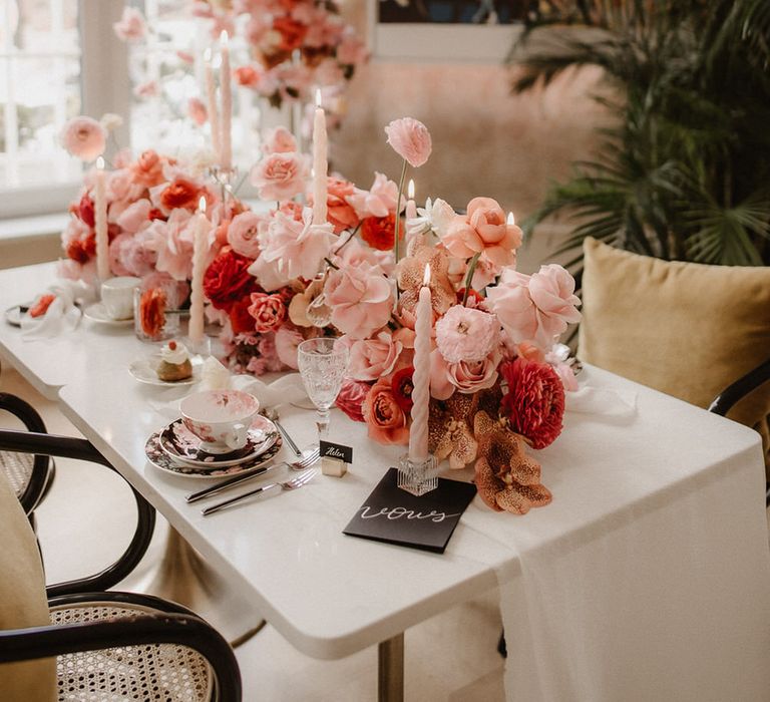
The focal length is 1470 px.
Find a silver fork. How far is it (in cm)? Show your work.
Pixel: (251, 493)
Edge pixels: (201, 511), (317, 473)
Apparent span = sqrt((317 - 201)**2 + (511 - 473)**2) = 122 px
Actual span ~ 15.8 cm
Depth = focal length * actual span / apparent span = 1470 * 15.8 / 122 = 190.4 cm
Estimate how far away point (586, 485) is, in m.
1.902
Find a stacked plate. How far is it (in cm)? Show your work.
Pixel: (206, 464)
Edge pixels: (145, 453), (280, 447)
Apparent span = sqrt((280 - 145)**2 + (453 - 447)**2) = 135 px
Actual span ~ 17.8 cm
Depth = focal length * actual span / apparent span = 1470 * 17.8 / 135 = 193.8 cm
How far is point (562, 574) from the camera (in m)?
1.795
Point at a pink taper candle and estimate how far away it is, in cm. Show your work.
Pixel: (421, 375)
Edge pixels: (417, 459), (427, 265)
Apparent span = sqrt((427 - 417)**2 + (459 - 265)**2) = 194 px
Actual span ~ 24.5 cm
Depth = focal length * actual span / apparent span = 1470 * 24.5 / 194 = 185.6 cm
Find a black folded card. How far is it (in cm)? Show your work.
Pixel: (411, 513)
Edge pixels: (342, 530), (469, 503)
Apparent span = sqrt((469 - 342)**2 + (530 - 503)**2) = 130 px
Actual span ~ 16.0 cm
Depth = focal length * actual span / apparent span = 1470 * 16.0 / 130 = 180.9 cm
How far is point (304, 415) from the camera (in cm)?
211.4
